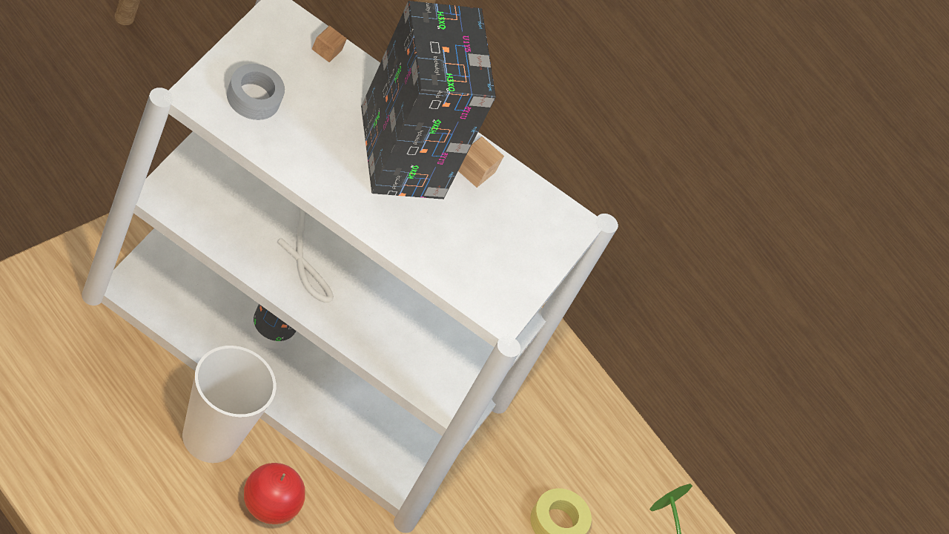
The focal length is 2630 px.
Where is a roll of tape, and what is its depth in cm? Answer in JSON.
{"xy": [564, 504], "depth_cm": 265.9}
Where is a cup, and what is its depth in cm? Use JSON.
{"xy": [226, 401], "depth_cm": 258.3}
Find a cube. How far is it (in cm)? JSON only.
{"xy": [480, 162], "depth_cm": 241.4}
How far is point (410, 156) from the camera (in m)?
2.348
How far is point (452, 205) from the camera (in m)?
2.412
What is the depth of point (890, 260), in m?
3.927
